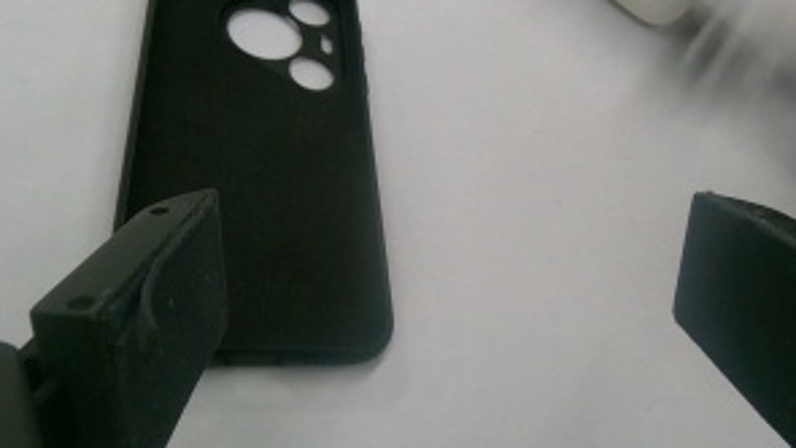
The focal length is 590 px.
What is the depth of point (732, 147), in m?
0.299
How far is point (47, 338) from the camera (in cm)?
6.5
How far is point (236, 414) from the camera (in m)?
0.152
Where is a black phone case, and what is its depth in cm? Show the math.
Pixel: (257, 138)
Endpoints: (128, 152), (371, 152)
Span in the image = 371 − 128 = 243 px
Physical span ≈ 8.0 cm
Distance = focal length × physical span ÷ span in the image = 590 × 8.0 ÷ 243 = 19.4 cm
